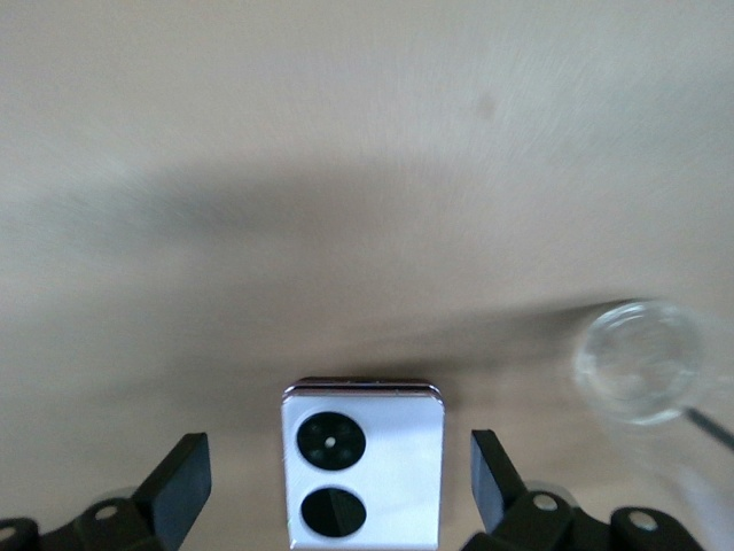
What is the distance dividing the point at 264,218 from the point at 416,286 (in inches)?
2.96

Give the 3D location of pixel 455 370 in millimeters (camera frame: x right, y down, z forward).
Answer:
(41, 45, 213)

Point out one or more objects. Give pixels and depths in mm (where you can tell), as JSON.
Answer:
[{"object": "phone", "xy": [361, 482], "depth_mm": 211}, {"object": "clear glass ashtray", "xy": [640, 363]}]

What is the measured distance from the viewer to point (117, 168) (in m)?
0.194

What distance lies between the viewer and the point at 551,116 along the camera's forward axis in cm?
18.5

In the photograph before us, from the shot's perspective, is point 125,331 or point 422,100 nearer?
point 422,100

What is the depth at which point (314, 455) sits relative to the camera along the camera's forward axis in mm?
208

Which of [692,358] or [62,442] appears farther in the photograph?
[62,442]

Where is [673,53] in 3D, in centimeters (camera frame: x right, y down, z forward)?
(12.3, -9.1, 17.8)

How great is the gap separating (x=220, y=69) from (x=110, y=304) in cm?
12.0

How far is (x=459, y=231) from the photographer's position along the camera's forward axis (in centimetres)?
19.7

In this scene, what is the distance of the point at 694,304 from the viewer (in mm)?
202

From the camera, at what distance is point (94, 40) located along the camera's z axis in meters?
0.182

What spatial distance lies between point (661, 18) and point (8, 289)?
1.017 feet

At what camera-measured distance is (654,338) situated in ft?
0.678

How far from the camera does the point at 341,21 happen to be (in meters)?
0.178

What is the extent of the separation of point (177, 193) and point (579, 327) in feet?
0.636
